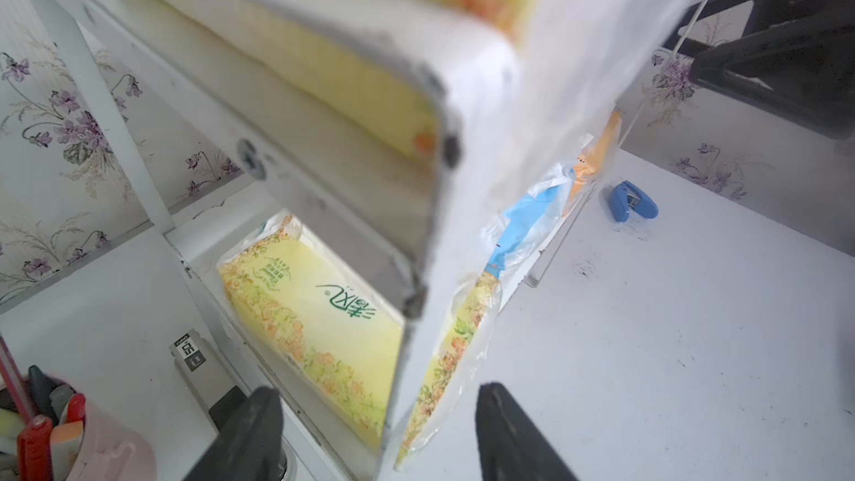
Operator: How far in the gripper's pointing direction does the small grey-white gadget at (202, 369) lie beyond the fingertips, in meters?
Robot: about 0.155 m
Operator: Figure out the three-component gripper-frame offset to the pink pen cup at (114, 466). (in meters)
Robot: left: 0.166 m, down: 0.161 m and forward: 0.072 m
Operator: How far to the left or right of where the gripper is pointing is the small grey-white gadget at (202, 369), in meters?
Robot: left: 0.151 m
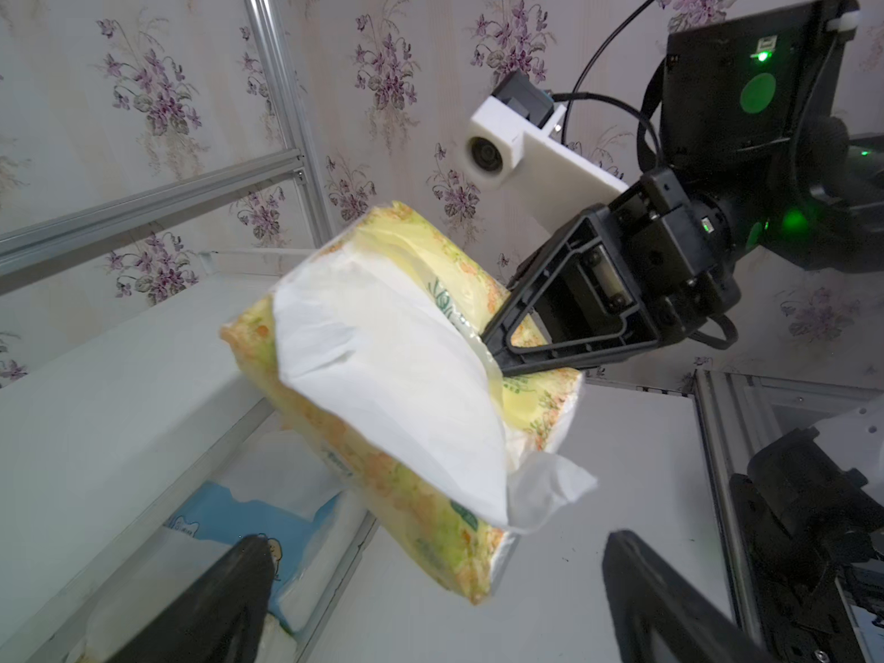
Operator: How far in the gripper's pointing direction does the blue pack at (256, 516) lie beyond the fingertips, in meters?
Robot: about 0.130 m
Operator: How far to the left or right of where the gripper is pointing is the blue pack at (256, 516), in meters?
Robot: left: 0.134 m
